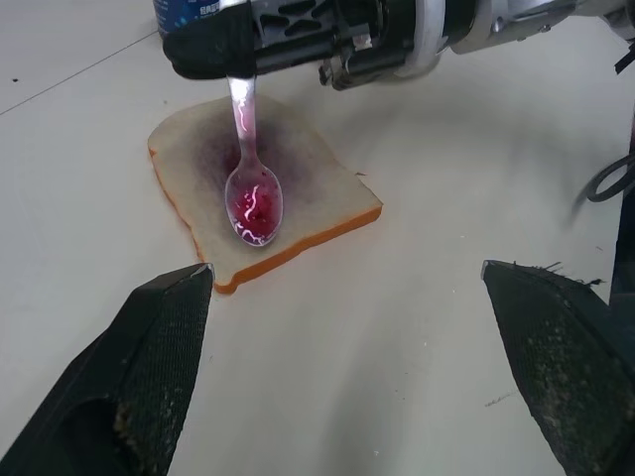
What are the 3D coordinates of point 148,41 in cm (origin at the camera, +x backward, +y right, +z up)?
(-33.0, -14.3, 17.1)

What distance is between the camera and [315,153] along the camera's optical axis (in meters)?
0.249

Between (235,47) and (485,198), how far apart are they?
0.181 m

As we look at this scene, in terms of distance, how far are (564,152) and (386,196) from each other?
157 mm

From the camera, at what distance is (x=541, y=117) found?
12.65 inches

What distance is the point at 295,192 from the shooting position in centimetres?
22.8

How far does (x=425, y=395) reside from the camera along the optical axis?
0.180 metres

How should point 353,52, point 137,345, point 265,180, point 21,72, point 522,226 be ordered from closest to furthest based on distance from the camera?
point 137,345 → point 353,52 → point 265,180 → point 522,226 → point 21,72

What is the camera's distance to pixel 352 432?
0.168 m

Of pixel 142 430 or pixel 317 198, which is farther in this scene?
pixel 317 198

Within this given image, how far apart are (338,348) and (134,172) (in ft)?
0.540

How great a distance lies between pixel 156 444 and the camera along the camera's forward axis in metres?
0.068

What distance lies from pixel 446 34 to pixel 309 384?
0.179m

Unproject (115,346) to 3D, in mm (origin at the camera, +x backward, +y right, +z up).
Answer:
(-62, -32, -17)

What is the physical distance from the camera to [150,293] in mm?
72

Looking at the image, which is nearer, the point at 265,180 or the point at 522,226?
the point at 265,180

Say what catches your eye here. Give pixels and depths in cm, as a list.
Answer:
- spoon (253, 188): 20.8 cm
- bread slice (297, 193): 22.8 cm

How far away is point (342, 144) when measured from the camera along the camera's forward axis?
276 mm
